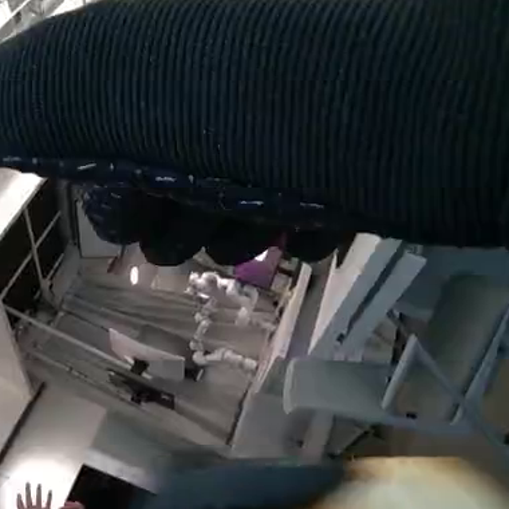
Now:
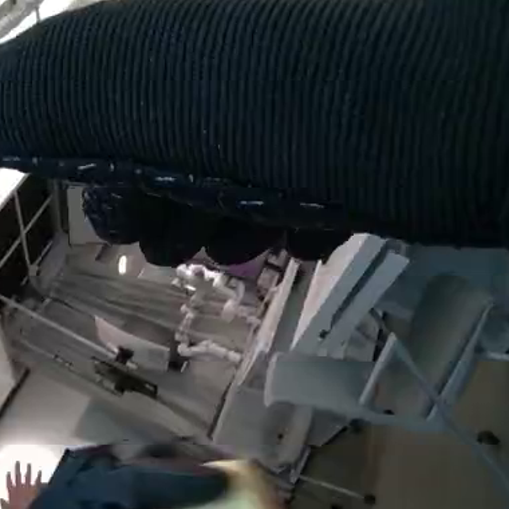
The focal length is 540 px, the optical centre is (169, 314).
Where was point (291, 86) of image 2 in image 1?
on the gripper
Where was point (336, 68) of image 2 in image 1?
on the gripper
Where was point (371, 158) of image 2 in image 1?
on the gripper
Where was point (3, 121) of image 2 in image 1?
on the gripper
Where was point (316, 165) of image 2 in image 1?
on the gripper
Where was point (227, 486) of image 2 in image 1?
moved
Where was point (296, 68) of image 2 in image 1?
on the gripper
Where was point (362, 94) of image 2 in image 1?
on the gripper
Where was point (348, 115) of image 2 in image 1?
on the gripper
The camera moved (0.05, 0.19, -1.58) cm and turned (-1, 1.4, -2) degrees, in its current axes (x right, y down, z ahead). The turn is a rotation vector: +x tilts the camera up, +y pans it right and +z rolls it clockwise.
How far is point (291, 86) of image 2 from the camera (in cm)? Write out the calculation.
Match in image 1: it moves with the camera, so can't triangulate
Depth ≈ 7.1 cm
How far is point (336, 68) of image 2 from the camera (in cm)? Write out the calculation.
Match in image 1: it moves with the camera, so can't triangulate
Depth ≈ 6.9 cm
